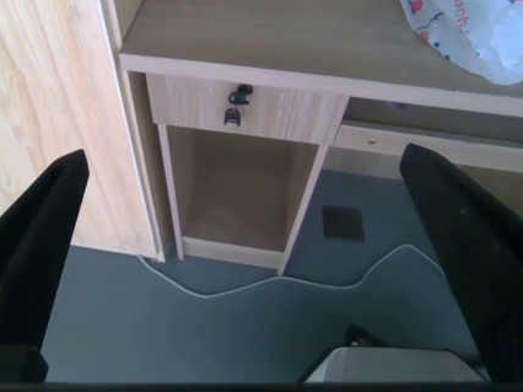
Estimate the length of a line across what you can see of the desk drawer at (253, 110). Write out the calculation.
Actual size: about 29.4 cm
Endpoints: (151, 100), (339, 119)
Apparent size = sqrt((339 - 151)^2 + (119 - 100)^2) = 189 px
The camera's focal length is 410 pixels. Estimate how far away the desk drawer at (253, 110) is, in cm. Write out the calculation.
Distance = focal length * actual size / apparent size = 410 * 29.4 / 189 = 63.8 cm
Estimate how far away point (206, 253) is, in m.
1.107
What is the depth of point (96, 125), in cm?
68.2
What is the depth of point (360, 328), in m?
1.029
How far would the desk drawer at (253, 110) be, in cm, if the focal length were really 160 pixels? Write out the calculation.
Distance = focal length * actual size / apparent size = 160 * 29.4 / 189 = 24.9 cm
